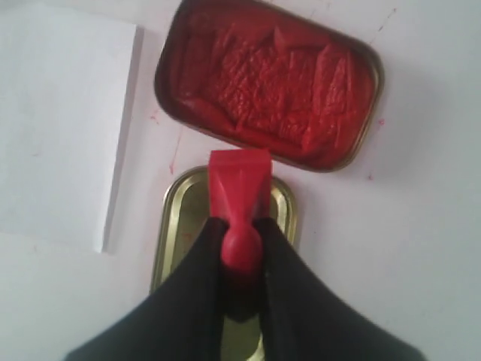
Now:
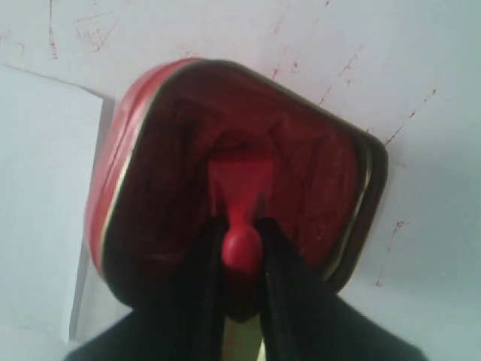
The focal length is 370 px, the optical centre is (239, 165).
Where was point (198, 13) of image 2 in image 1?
out of view
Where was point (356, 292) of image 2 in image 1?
[353, 186]
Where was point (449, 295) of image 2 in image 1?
[432, 184]
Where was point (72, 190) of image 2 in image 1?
[109, 105]
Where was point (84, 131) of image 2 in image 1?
[119, 55]
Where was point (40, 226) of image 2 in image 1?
[80, 139]
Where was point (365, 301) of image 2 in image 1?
[361, 193]
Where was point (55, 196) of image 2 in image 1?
[94, 111]
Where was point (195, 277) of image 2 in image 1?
on the gripper
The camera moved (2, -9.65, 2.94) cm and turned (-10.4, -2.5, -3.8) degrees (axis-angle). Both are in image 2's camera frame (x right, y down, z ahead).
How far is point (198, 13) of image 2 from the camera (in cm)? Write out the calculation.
In image 1: out of view, so can't triangulate
Depth: about 18.0 cm
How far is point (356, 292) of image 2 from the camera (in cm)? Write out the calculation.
In image 1: (353, 186)
Lens distortion: small
Without the rotation = (353, 186) rotated by (10.4, 2.5, 3.8) degrees = (372, 127)
Shift in y = 127 - 292 = -165 px
Pixels from centre = 127 - 165 = -38 px
Depth = (focal length * move down - pixels from centre * move ahead) / shift = (370 * (-9.65) - (-38) * 2.94) / (-165) = (-3570.5 - (-111.72)) / (-165) = -3458.78 / (-165) = 21.0 cm
